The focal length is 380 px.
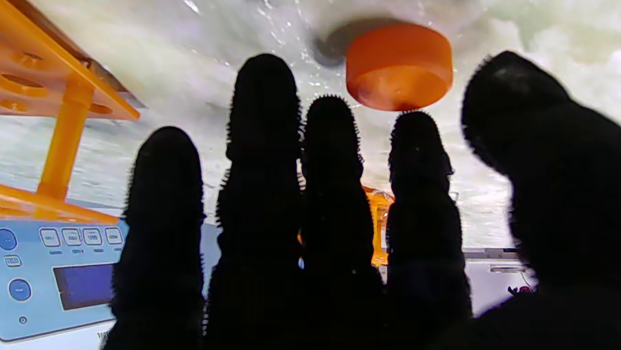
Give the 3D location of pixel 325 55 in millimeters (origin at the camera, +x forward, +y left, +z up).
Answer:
(125, -5, 40)

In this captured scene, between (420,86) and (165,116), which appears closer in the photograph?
(420,86)

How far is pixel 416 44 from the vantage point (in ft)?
0.349

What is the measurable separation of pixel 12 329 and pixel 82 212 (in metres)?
0.519

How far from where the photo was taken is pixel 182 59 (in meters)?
0.133

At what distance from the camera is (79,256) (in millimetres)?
609

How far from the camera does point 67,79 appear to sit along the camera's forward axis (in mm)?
136

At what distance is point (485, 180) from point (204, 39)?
22.8cm

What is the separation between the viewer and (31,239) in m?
0.553

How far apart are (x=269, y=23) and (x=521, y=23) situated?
0.073m

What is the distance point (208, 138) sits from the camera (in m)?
0.216

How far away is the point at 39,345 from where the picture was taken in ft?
1.778

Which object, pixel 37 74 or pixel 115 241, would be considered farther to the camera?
pixel 115 241

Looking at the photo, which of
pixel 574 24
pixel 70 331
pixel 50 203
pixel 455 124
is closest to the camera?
pixel 574 24

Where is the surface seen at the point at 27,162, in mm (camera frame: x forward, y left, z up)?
(297, 216, 11)

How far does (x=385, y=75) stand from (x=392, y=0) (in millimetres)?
21

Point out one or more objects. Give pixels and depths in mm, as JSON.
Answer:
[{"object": "orange cap", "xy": [400, 66], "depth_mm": 105}]

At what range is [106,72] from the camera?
14.6cm
